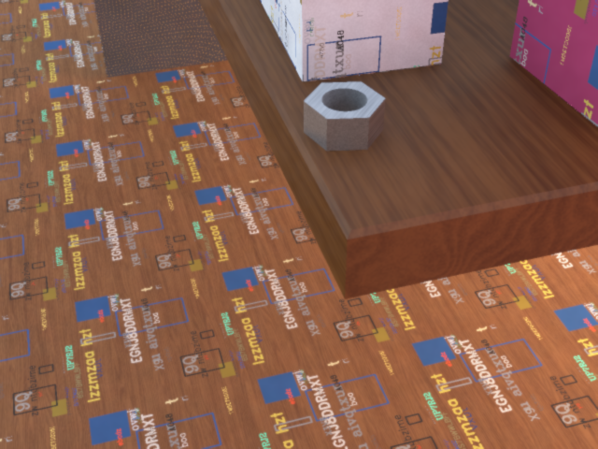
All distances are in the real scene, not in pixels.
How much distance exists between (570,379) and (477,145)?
47.14 inches

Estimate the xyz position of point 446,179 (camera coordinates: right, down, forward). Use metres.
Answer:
(0.050, -0.016, 0.281)

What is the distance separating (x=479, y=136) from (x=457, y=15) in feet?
0.341

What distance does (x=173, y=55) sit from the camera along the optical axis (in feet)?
7.350

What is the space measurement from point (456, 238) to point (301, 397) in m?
1.128

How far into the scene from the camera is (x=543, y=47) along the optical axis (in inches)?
12.82

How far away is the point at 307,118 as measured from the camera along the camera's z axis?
298 millimetres

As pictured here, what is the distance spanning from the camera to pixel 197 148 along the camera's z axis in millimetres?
1950

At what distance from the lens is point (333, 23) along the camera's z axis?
32.1 cm

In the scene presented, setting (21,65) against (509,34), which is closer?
(509,34)

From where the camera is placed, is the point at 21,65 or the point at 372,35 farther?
the point at 21,65

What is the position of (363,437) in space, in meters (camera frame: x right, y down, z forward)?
(0.101, 0.336, 1.301)

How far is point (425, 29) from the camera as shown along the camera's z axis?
33.3 centimetres

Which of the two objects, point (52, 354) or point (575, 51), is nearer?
point (575, 51)

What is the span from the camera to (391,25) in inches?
12.91

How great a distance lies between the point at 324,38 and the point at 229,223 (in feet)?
4.637

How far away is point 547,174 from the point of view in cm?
28.3
